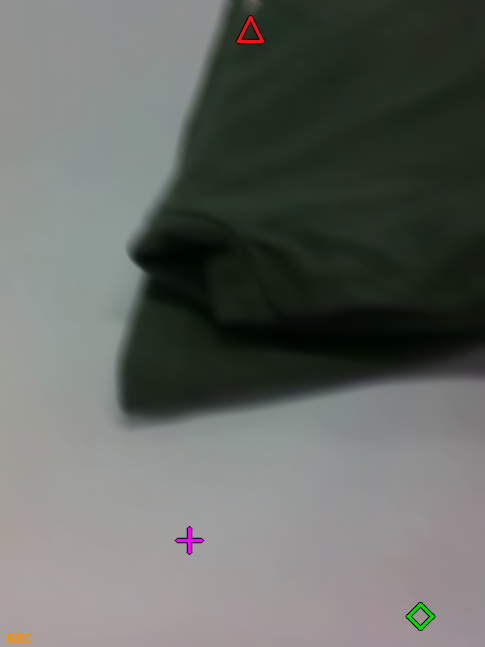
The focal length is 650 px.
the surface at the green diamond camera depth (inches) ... 5
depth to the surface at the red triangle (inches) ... 12
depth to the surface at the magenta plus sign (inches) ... 6
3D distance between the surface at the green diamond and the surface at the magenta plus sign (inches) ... 2
